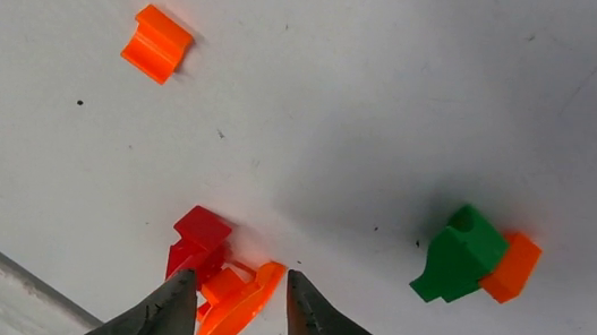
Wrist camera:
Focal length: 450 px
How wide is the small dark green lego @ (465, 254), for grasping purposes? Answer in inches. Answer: Approximately 0.7 in
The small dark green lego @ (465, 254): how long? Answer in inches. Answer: Approximately 1.4 in
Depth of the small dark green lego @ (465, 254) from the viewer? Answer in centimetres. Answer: Approximately 13.9 cm
